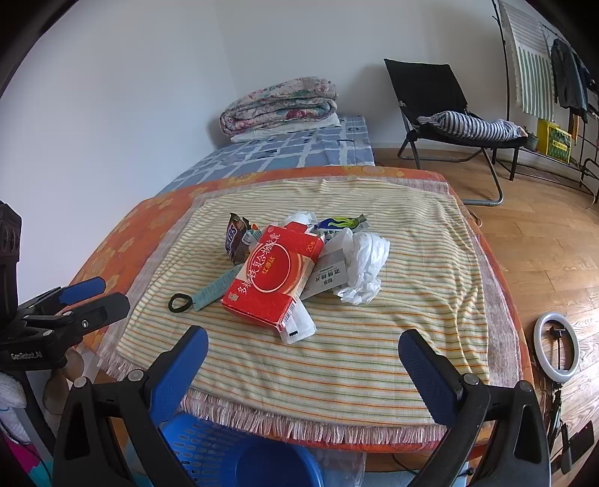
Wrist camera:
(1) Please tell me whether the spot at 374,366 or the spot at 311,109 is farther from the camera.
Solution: spot at 311,109
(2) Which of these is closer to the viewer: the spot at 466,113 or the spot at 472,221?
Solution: spot at 472,221
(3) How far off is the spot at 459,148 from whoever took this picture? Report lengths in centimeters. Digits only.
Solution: 137.4
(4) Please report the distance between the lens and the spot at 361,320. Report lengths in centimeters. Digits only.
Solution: 25.4
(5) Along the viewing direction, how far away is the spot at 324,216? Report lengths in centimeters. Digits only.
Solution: 41.8
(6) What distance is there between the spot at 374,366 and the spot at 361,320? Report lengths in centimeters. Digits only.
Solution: 5.9
